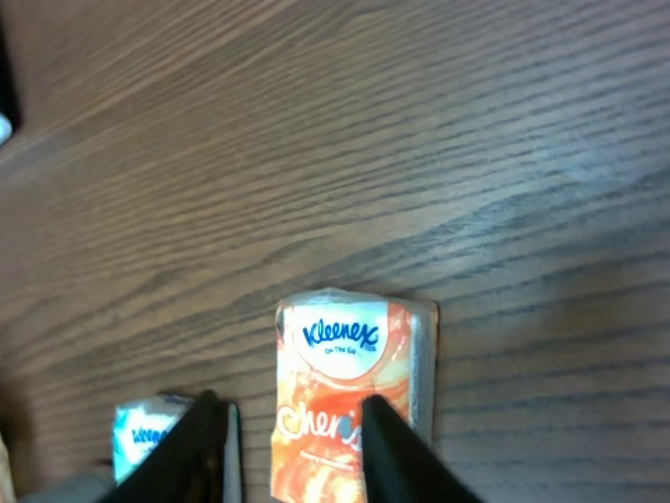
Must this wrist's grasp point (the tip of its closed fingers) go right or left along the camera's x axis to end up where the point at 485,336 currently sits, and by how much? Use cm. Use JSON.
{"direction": "right", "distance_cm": 5.7}

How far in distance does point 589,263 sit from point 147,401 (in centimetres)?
18.4

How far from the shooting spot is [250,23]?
0.638 ft

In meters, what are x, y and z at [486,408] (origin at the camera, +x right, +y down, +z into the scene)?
(0.051, 0.053, 0.158)

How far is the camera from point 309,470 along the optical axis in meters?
0.15

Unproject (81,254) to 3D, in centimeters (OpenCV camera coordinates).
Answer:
(-14.2, 0.2, 24.3)

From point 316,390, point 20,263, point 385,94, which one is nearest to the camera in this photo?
point 316,390

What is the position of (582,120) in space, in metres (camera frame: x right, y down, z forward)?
(0.077, -0.041, 0.145)

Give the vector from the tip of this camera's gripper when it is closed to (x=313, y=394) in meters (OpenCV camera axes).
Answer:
(0.000, 0.011, 0.049)

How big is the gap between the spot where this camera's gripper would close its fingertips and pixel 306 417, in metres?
0.06

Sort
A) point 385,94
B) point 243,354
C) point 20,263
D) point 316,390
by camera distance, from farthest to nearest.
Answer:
1. point 20,263
2. point 243,354
3. point 385,94
4. point 316,390

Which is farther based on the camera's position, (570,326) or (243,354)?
(243,354)

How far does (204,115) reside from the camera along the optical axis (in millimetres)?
206

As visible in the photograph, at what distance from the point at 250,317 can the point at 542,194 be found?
0.404ft

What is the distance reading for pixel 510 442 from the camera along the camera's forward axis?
0.508 ft

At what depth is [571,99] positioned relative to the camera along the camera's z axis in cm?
14.6

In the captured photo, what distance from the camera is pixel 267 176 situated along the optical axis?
19.2 cm

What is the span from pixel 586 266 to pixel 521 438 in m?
0.06

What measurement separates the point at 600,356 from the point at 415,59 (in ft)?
0.38

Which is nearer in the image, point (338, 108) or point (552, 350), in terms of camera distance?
point (552, 350)

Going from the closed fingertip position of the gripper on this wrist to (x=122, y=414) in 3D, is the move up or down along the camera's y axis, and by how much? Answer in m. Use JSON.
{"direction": "down", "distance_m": 0.038}

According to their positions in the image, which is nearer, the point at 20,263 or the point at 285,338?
the point at 285,338

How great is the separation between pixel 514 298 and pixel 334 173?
7.9 cm

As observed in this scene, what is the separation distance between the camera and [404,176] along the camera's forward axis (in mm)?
168

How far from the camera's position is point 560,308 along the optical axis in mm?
148

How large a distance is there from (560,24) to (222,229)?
14.8cm

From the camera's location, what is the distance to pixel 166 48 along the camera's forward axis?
21.5 cm
